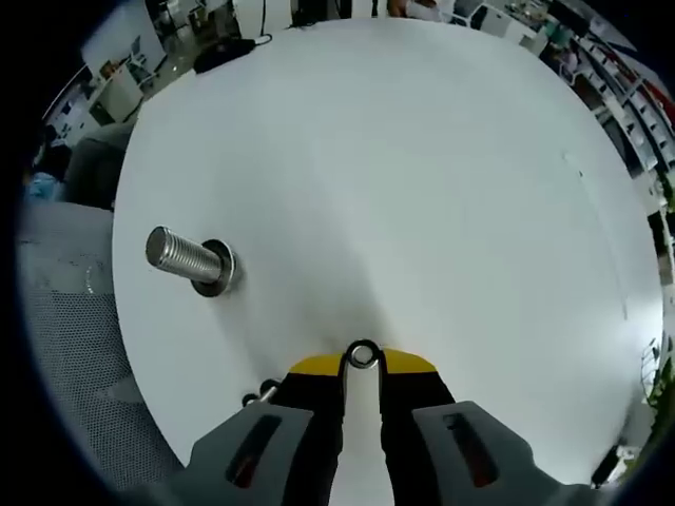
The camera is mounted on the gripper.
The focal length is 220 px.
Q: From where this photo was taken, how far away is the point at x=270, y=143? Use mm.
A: Roughly 162 mm from the viewpoint.
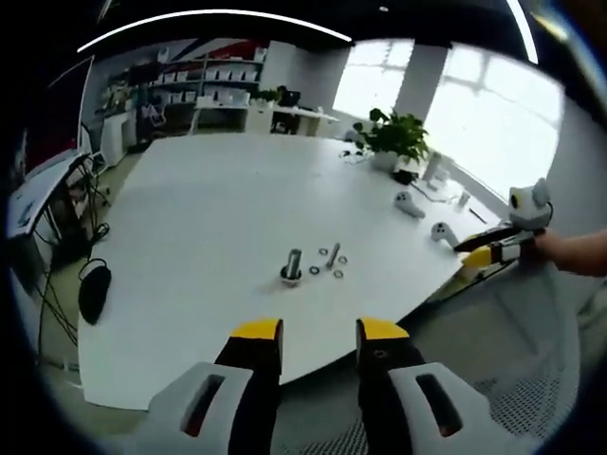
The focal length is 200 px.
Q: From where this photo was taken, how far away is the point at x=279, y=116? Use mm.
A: Roughly 3392 mm from the viewpoint.
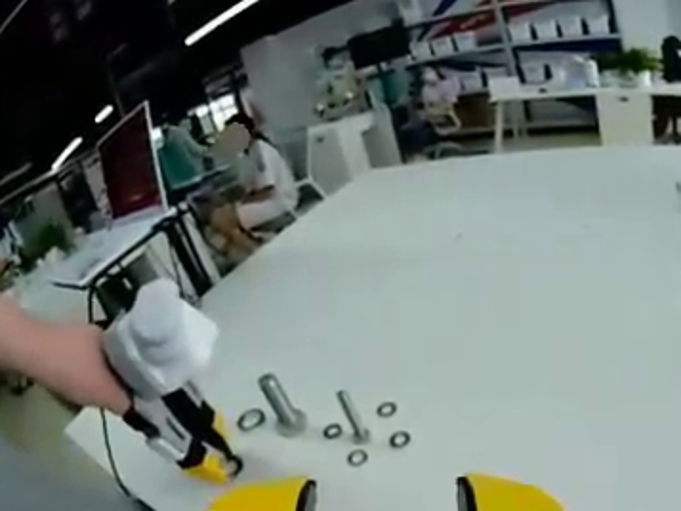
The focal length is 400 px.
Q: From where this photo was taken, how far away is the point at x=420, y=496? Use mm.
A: Roughly 268 mm from the viewpoint.
